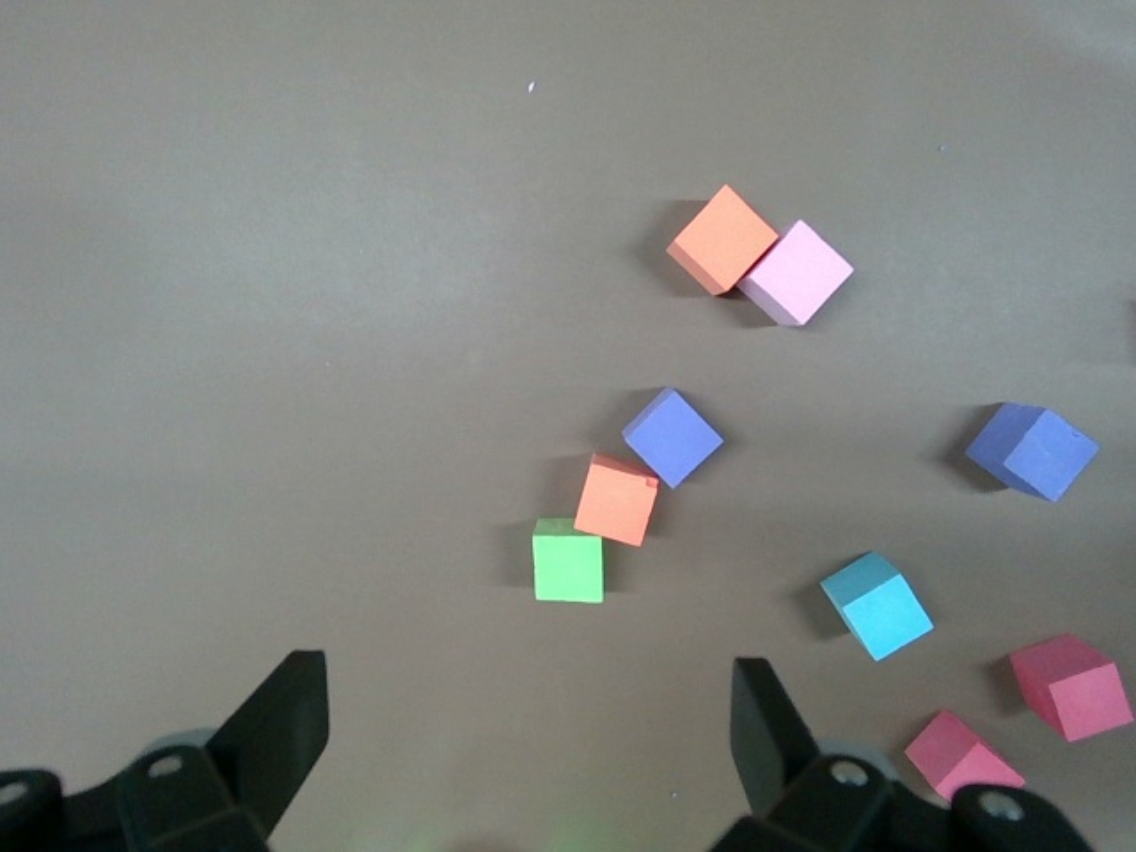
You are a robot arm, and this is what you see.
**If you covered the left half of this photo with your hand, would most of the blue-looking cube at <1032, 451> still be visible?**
yes

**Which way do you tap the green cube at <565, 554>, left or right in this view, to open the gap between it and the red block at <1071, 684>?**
left

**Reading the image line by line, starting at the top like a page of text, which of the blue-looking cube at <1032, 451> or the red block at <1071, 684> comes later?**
the red block

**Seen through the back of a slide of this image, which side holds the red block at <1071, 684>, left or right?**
left

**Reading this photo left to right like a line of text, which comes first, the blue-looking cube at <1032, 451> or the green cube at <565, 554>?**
the green cube

